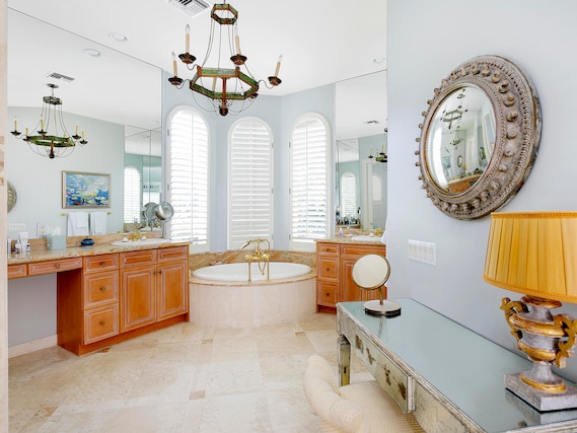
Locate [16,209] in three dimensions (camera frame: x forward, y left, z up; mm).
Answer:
(2886, 2360, 62)

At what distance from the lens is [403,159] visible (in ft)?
6.84

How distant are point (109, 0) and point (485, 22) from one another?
291 centimetres

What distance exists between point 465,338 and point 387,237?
98cm

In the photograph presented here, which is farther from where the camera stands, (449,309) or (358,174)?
(358,174)

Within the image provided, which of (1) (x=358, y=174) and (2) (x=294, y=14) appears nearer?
(2) (x=294, y=14)

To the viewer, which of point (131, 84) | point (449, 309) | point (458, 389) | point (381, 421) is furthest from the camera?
point (131, 84)

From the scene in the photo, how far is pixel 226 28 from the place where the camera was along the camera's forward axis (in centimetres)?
322

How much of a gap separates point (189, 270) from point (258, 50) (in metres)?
2.74

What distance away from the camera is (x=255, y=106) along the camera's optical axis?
495 cm

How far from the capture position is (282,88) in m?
4.77

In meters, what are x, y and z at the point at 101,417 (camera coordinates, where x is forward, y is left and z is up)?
(2.12, 1.20, -1.30)

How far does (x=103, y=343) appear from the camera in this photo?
320 cm

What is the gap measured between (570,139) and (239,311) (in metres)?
3.39

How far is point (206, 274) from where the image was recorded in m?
4.32

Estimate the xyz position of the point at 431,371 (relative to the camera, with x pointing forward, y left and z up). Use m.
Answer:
(1.08, -0.49, -0.53)

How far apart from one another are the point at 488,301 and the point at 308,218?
3.45m

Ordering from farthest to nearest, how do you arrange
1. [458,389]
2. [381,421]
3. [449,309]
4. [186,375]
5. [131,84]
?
[131,84] > [186,375] > [449,309] > [381,421] > [458,389]

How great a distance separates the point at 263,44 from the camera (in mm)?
3510

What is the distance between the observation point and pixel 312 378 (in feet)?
3.66

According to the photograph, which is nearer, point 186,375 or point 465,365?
point 465,365

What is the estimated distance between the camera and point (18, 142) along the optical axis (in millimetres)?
2926

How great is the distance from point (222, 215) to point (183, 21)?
255cm
